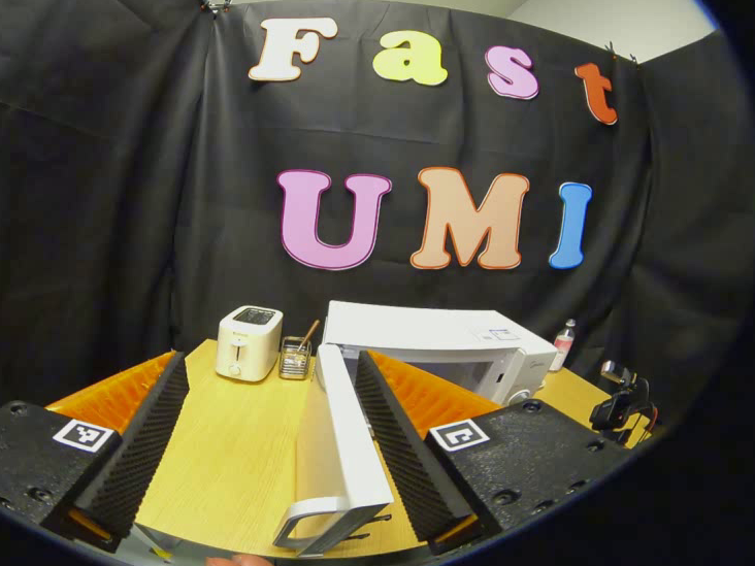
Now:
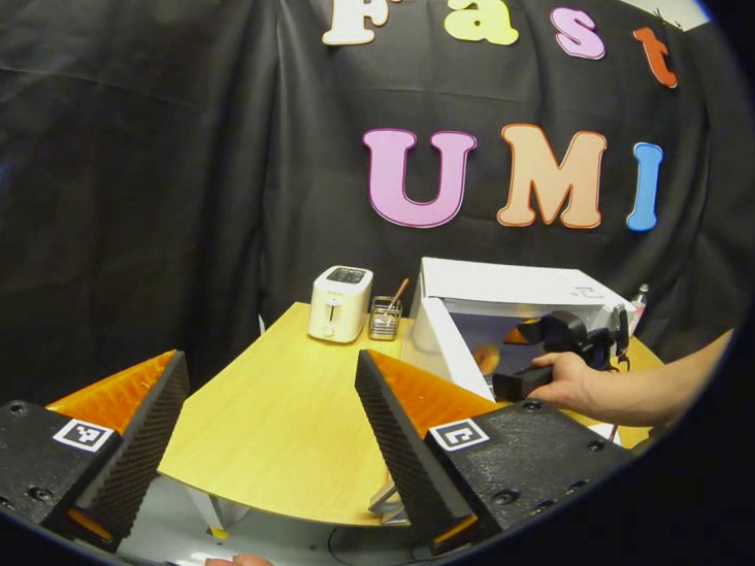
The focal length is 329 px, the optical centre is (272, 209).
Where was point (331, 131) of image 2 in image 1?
[248, 169]
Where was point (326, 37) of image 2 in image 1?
[253, 72]
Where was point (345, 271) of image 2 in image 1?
[254, 312]
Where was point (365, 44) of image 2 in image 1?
[290, 82]
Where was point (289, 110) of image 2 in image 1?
[206, 145]
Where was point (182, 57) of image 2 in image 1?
[101, 84]
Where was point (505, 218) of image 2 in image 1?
[419, 261]
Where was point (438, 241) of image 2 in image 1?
[349, 284]
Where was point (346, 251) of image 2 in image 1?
[256, 290]
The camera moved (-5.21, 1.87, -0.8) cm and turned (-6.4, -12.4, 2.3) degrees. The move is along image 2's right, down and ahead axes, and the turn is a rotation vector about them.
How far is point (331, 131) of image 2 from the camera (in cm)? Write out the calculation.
Match in image 1: (248, 169)
Lens distortion: too large to triangulate
Estimated depth ≈ 91.5 cm
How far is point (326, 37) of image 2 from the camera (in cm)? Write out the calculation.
Match in image 1: (253, 72)
Lens distortion: too large to triangulate
Estimated depth ≈ 91.4 cm
